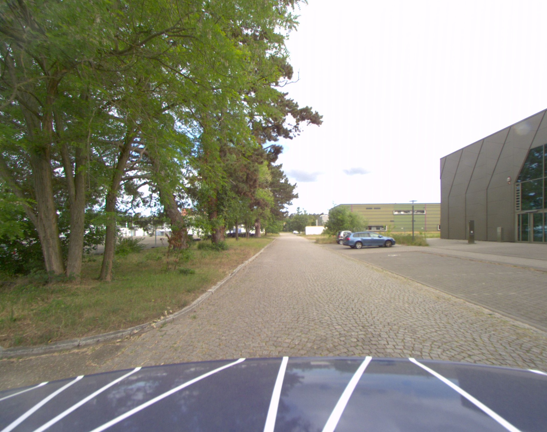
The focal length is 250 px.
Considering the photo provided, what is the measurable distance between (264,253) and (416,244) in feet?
45.0

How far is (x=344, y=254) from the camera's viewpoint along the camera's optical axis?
57.9 ft

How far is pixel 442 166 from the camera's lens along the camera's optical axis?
29249 millimetres

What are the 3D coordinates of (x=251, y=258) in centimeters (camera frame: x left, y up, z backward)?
(124, -252, -1422)

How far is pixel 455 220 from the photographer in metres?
26.8

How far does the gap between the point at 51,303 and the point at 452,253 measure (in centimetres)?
1850

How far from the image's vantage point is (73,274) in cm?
619

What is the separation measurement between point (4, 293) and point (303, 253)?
1427 centimetres

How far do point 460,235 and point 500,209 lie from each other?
548 cm

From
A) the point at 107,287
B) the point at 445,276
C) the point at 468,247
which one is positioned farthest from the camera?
the point at 468,247

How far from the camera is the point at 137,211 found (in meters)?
17.8

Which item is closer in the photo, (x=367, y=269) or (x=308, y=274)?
(x=308, y=274)

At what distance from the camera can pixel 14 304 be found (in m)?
5.15

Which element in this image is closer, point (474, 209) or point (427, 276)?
point (427, 276)

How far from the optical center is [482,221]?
23.0 meters

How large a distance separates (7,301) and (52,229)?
1.69 m

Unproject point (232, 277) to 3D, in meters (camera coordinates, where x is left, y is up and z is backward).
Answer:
(1.42, -2.20, -8.71)

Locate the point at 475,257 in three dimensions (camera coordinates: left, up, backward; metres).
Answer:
(-11.07, -2.28, -12.75)

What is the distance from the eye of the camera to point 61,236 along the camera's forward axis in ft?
23.3

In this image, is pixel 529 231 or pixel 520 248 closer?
pixel 520 248

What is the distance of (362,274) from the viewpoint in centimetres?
914

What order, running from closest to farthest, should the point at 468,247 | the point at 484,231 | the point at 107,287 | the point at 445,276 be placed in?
1. the point at 107,287
2. the point at 445,276
3. the point at 468,247
4. the point at 484,231

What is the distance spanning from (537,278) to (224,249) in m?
14.0
